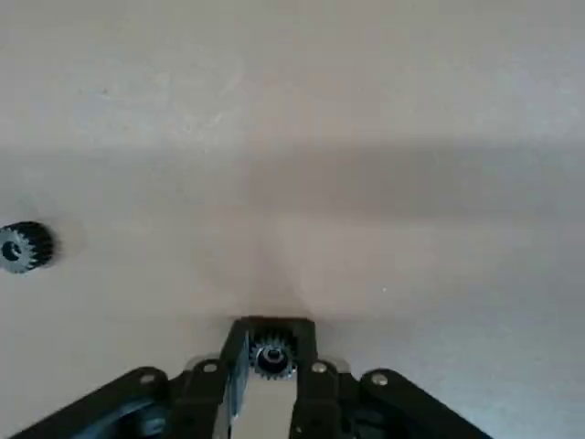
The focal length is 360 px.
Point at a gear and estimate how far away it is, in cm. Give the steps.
Pixel: (27, 246)
Edges: (27, 221), (27, 271)
Apparent size = 271 - 221 = 50 px
Physical size: about 2.2 cm
Distance from the camera = focal length * physical size / apparent size = 360 * 2.2 / 50 = 15.8 cm
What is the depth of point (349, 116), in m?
0.140
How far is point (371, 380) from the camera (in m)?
0.103
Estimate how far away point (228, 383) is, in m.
0.108
